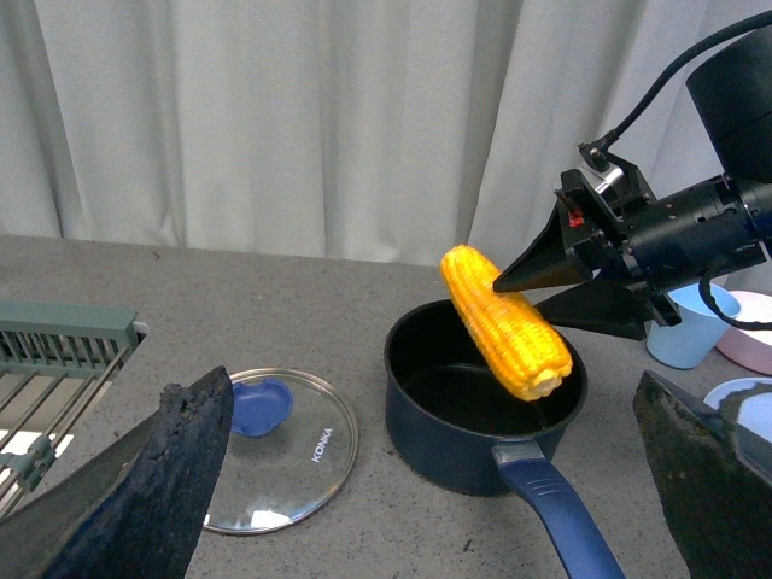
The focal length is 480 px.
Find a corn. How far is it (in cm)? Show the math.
Location: (526, 355)
Endpoints: (476, 343), (525, 298)
Span in the image = √((525 − 476)² + (343 − 298)²) = 67 px
Actual span ≈ 4.6 cm
Depth = focal length × actual span ÷ span in the image = 480 × 4.6 ÷ 67 = 33.0 cm
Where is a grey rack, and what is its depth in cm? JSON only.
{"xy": [54, 343], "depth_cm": 57.3}
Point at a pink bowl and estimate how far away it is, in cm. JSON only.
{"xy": [749, 349], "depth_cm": 53.7}
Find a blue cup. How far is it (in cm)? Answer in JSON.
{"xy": [682, 346], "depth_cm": 53.0}
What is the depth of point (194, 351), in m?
0.524
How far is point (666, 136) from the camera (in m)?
0.595
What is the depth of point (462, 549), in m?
0.355
